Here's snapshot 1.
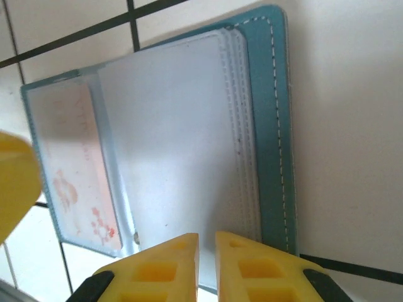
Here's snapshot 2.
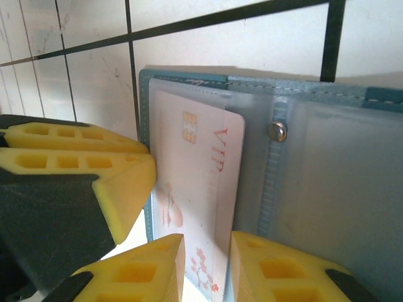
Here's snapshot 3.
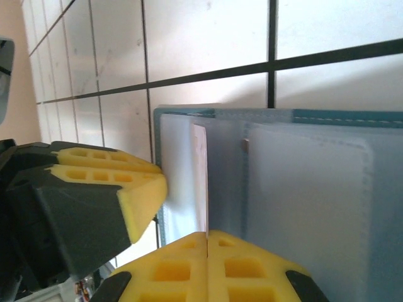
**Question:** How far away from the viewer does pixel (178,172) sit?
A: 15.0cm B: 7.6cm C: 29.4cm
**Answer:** A

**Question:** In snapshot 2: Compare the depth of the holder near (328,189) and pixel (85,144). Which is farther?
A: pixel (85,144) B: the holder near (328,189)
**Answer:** A

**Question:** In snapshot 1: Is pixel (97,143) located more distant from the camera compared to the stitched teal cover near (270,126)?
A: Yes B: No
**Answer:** A

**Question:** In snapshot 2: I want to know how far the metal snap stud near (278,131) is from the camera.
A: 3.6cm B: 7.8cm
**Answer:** B

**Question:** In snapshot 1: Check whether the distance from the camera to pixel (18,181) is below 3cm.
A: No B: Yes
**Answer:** A

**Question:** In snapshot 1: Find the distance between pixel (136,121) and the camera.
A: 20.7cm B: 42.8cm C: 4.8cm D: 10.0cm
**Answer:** D

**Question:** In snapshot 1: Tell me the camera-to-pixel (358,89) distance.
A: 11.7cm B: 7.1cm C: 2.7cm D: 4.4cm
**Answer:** B

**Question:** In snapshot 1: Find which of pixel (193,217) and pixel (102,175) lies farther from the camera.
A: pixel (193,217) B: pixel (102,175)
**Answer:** B

